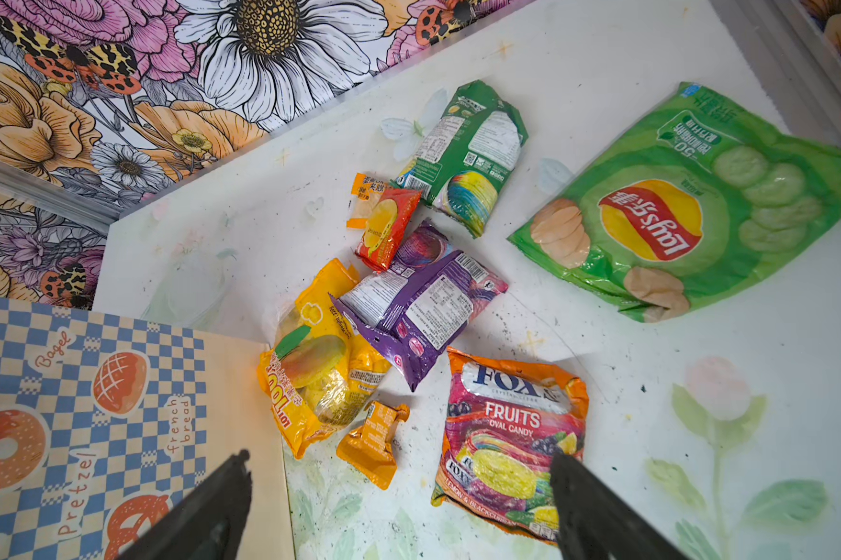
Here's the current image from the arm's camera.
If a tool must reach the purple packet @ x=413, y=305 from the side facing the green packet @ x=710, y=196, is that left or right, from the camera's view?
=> right
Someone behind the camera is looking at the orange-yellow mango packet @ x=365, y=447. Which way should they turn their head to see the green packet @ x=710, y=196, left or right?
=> right
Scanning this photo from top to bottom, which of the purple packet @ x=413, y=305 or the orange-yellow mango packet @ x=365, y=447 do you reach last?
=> the orange-yellow mango packet
